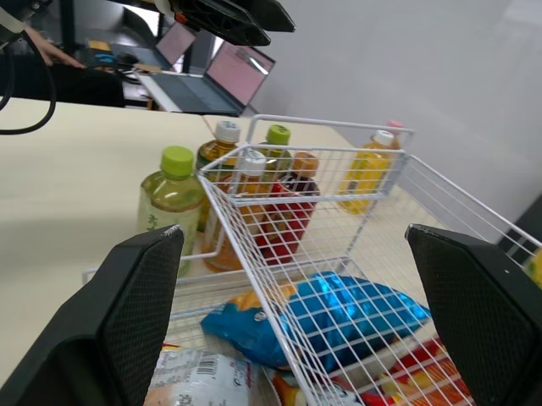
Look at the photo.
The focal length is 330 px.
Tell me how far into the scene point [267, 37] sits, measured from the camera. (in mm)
279 millimeters

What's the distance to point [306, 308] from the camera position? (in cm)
26.6 centimeters

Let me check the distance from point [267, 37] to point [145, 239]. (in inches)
10.0 inches

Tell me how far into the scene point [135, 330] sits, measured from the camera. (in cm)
6.6 centimeters

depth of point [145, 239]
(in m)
0.075 meters

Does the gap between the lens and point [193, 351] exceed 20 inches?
no

